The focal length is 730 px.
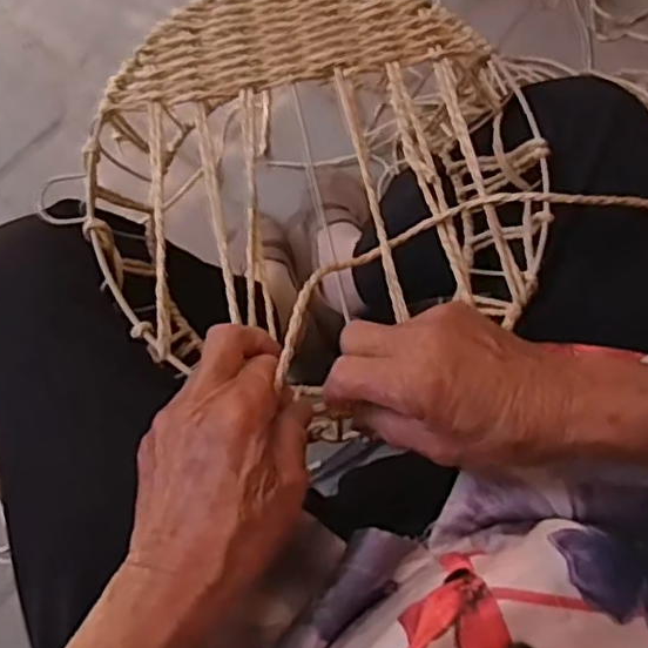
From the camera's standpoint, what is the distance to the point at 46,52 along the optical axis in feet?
3.425

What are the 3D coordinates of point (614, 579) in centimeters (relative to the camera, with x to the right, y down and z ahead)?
(10.4, 8.9, 27.9)

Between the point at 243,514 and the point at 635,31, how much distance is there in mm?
1022

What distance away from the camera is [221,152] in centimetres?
97.6

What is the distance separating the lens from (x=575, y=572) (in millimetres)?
278

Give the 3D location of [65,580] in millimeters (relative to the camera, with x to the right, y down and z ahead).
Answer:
(-132, 126, 393)

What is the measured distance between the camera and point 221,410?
0.354 m

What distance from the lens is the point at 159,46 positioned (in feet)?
1.460

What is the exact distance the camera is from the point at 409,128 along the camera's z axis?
17.64 inches

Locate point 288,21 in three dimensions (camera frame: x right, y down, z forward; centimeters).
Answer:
(-2.4, -19.9, 45.2)

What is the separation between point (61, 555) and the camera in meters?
0.398

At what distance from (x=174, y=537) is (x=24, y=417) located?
0.129 meters

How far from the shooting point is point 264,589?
0.386 m

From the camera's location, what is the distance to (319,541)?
41.4 cm
